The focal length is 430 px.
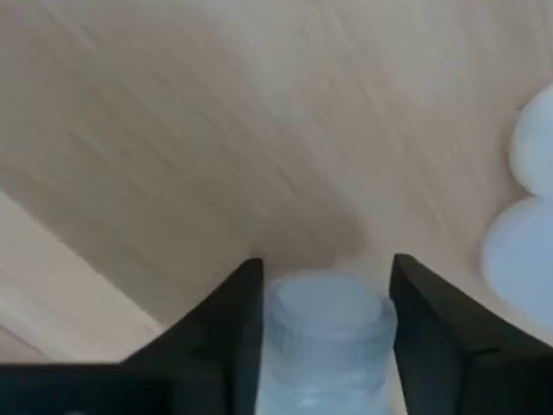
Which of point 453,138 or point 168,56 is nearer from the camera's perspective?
point 168,56

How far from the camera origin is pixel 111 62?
0.269ft

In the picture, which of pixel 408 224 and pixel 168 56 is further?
pixel 408 224

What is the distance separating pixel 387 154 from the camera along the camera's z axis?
4.27 inches

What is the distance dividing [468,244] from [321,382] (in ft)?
0.218

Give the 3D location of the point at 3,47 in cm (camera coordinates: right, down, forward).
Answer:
(-4.9, -2.9, 7.6)

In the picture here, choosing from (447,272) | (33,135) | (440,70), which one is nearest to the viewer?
(33,135)

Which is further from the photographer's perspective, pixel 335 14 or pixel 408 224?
pixel 408 224

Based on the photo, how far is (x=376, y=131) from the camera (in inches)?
4.14

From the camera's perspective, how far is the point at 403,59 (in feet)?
0.329

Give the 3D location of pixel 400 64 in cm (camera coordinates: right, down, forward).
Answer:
(2.9, -3.3, 10.1)

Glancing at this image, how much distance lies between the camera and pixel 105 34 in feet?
0.262

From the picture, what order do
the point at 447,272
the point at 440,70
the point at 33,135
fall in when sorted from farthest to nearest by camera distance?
the point at 447,272 → the point at 440,70 → the point at 33,135

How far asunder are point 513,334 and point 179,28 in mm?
80

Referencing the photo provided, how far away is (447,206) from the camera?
12.1 cm

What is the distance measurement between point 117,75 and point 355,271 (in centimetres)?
7.7

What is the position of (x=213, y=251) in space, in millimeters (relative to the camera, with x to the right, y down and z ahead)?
(-15, 11, 104)

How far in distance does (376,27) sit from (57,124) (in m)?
0.070

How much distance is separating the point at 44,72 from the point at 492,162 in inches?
4.41

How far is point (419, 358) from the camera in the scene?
7.9 cm

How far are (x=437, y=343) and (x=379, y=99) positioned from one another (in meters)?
0.057

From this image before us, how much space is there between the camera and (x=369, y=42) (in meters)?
0.096

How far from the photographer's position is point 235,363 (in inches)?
2.65
